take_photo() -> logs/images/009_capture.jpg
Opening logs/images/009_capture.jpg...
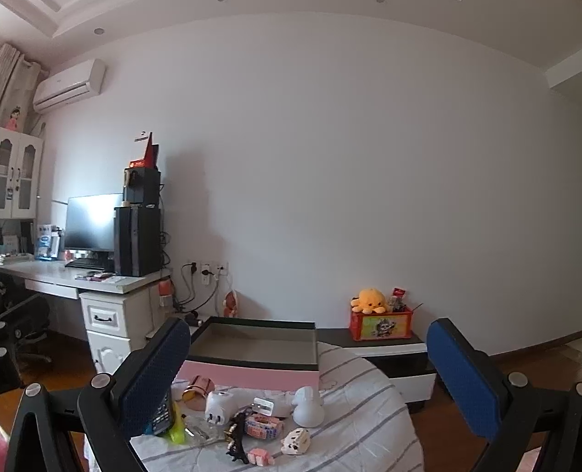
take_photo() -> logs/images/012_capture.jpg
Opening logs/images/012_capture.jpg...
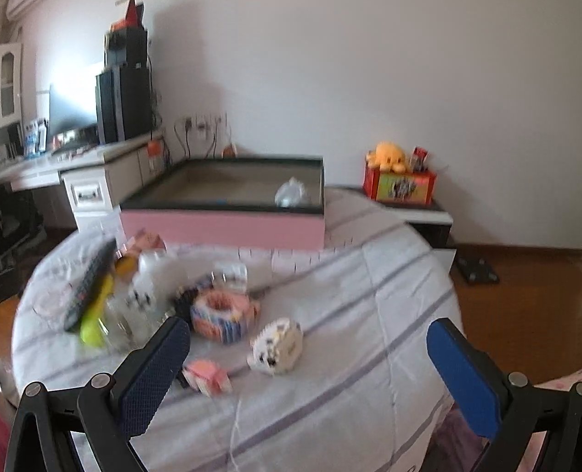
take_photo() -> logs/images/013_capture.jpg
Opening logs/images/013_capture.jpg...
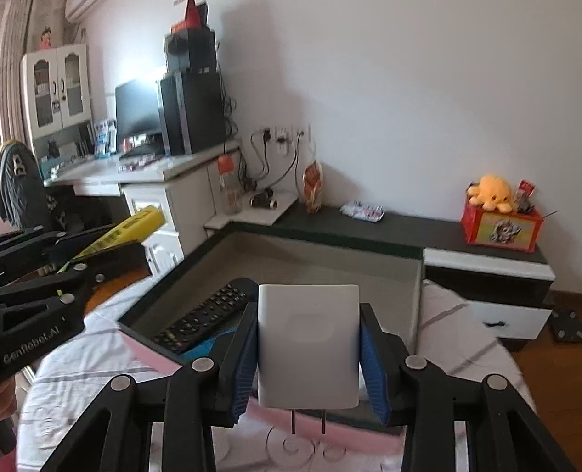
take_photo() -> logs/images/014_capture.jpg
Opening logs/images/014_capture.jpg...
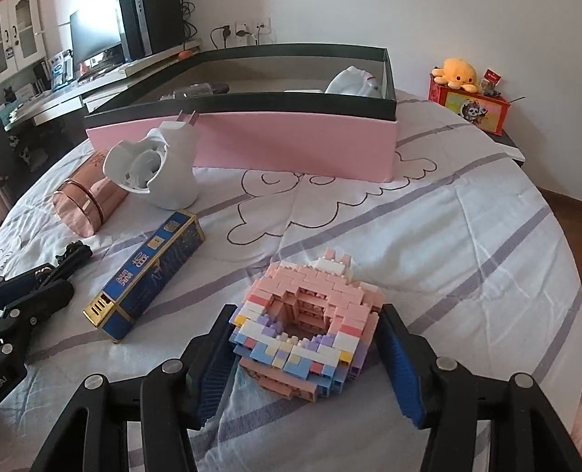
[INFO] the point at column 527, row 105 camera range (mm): 896
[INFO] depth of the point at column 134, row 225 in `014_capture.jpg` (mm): 170
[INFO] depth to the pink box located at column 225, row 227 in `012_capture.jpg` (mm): 333
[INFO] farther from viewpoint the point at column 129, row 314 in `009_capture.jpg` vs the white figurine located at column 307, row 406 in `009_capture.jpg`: point at column 129, row 314 in `009_capture.jpg`
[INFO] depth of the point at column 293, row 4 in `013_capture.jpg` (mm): 952
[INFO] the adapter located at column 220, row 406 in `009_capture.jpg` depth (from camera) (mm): 347
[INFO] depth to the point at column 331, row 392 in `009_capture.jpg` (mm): 457
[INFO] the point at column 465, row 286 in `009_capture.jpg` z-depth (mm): 1591
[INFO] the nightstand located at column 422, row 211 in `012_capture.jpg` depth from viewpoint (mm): 1198
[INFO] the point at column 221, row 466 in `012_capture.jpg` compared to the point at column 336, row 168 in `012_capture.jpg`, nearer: point at column 221, row 466 in `012_capture.jpg`
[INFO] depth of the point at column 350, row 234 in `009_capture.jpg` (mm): 1607
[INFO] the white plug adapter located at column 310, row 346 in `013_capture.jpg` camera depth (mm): 100
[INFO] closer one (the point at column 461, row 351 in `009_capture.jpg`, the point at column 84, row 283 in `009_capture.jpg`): point at column 461, row 351 in `009_capture.jpg`
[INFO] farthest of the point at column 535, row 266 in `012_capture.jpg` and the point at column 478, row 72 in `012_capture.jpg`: point at column 535, row 266 in `012_capture.jpg`
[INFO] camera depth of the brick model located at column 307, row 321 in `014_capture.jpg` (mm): 110
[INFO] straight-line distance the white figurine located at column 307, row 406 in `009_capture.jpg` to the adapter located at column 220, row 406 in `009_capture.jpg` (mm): 129
